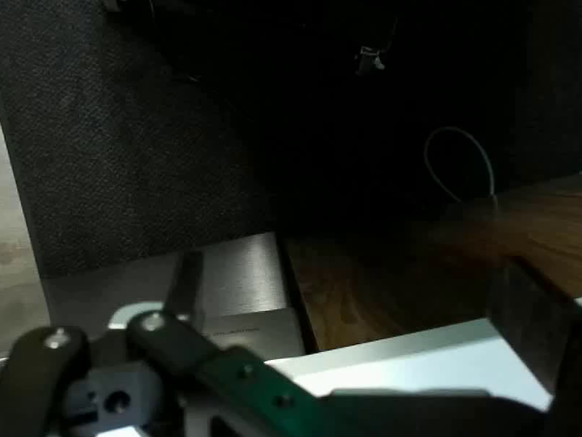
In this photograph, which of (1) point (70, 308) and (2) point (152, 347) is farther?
(1) point (70, 308)

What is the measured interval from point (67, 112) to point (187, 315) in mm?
1150

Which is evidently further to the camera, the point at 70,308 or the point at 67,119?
the point at 67,119

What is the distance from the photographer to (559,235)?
2.154ft

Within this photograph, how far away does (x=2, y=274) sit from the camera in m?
1.164

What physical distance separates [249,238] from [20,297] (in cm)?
46.5

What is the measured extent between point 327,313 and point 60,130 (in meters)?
0.889

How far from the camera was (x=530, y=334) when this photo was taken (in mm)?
145

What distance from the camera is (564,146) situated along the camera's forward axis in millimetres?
1217

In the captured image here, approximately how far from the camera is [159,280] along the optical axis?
2.713 ft

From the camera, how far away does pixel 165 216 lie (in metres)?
1.173

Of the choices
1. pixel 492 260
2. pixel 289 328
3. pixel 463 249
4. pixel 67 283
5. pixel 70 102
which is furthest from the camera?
pixel 70 102

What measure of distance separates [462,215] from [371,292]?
0.476 metres

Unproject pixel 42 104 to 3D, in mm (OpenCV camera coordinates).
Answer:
(-549, -252, 1136)

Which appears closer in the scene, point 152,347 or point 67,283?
point 152,347

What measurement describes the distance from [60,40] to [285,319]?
96.1 centimetres

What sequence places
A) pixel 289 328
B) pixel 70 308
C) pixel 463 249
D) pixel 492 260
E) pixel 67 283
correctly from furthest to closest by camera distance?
pixel 67 283 → pixel 70 308 → pixel 463 249 → pixel 492 260 → pixel 289 328

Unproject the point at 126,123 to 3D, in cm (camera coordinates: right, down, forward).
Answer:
(-36.5, -20.9, 115.2)

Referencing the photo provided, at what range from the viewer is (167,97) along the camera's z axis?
115.2 centimetres

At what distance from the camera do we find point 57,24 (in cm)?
112.2

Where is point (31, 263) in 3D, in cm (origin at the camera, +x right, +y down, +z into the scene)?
(-58.9, 10.3, 116.6)

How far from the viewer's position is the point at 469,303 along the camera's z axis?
18.07 inches

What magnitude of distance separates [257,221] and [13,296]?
0.516 metres
